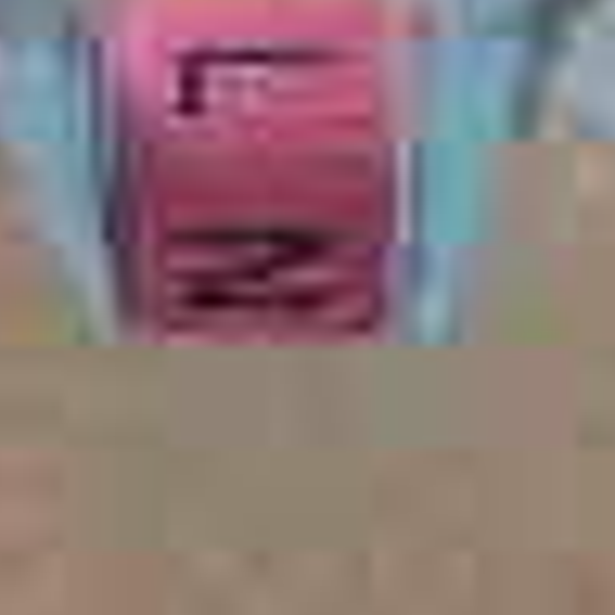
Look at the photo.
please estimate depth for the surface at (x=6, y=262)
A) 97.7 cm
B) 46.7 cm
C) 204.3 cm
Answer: B
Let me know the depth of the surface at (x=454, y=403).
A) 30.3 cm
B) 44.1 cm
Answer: B
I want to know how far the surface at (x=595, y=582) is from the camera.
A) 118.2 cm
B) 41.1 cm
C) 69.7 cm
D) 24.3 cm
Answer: B
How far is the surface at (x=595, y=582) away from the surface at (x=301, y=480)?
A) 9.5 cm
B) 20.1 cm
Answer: A
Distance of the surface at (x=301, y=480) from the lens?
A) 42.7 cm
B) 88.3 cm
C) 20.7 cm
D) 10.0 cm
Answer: A
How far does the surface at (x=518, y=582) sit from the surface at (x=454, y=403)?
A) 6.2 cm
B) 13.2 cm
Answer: A
